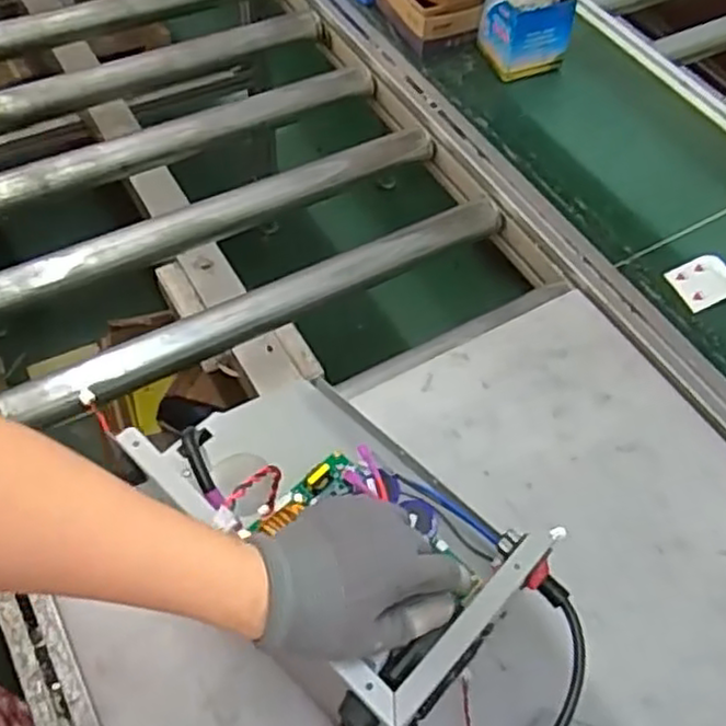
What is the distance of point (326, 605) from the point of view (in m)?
0.43

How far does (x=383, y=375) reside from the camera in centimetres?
76.0

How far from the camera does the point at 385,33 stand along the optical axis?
1080 millimetres

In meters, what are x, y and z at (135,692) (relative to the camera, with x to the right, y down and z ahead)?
(-0.173, 0.250, 0.594)

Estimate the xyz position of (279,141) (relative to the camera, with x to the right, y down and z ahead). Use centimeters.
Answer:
(-11.8, -31.5, 107.2)

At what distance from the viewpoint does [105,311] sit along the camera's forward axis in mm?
1163

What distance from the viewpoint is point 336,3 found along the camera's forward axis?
113.9cm

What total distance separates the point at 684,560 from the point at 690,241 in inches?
15.31

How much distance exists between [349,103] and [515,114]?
0.23 metres

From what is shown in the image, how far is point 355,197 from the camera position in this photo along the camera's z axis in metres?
1.81

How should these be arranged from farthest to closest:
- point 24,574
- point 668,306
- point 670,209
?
point 670,209 → point 668,306 → point 24,574

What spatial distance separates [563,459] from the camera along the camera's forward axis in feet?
2.36

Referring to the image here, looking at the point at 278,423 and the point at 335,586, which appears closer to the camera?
the point at 335,586

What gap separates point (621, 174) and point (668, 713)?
0.65 m

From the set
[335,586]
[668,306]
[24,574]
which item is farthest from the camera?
[668,306]

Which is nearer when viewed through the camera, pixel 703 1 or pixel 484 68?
pixel 484 68

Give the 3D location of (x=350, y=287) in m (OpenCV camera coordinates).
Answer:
(-0.013, -0.087, 0.865)

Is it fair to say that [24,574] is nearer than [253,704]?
Yes

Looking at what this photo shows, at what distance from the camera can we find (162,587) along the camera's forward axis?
39.3 centimetres

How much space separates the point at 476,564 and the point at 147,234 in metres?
0.52

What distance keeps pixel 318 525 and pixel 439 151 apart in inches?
26.10

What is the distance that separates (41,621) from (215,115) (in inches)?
25.46

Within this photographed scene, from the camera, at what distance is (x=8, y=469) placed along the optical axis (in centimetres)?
32.4
